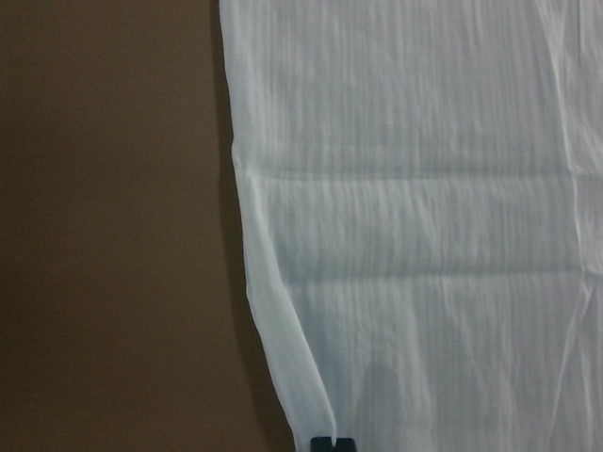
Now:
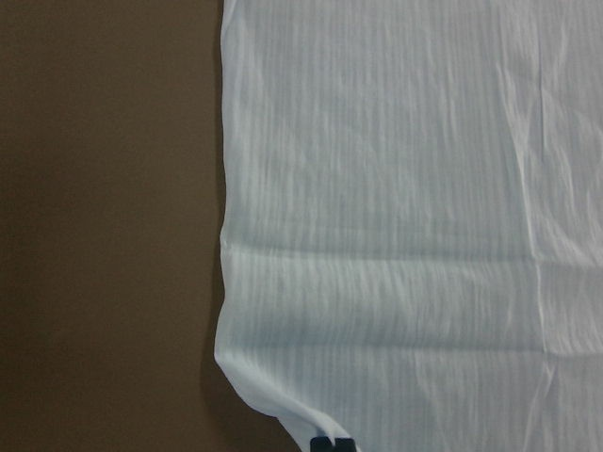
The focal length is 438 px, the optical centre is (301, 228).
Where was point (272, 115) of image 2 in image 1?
[274, 21]
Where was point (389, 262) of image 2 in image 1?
[411, 181]
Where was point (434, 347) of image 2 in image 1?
[463, 271]
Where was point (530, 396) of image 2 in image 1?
[567, 319]
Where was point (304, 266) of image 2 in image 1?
[318, 189]
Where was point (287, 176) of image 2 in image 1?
[295, 90]
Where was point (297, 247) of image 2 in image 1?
[309, 168]
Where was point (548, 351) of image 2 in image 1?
[586, 271]
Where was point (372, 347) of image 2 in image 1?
[396, 274]
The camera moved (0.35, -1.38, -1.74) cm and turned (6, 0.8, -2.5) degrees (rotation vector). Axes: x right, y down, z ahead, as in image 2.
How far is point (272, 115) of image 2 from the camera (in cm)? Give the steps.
Match in image 1: (274, 21)
Lens distortion: small
With the camera's turn undone = (274, 21) rotated by (-6, -0.8, 2.5) degrees = (277, 73)
Shift in y = 73 − 115 = -42 px
Pixels from centre = 73 − 228 = -155 px
Depth = (focal length × move down − pixels from centre × move ahead) / shift = (438 × (-1.38) − (-155) × (-1.74)) / (-42) = (-604.44 − 269.7) / (-42) = -874.14 / (-42) = 20.8 cm
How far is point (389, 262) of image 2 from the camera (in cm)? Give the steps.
Match in image 1: (411, 181)
Lens distortion: small
With the camera's turn undone = (411, 181) rotated by (-6, -0.8, 2.5) degrees = (405, 232)
Shift in y = 232 − 262 = -30 px
Pixels from centre = 232 − 228 = 4 px
Depth = (focal length × move down − pixels from centre × move ahead) / shift = (438 × (-1.38) − 4 × (-1.74)) / (-30) = (-604.44 − (-6.96)) / (-30) = -597.48 / (-30) = 19.9 cm
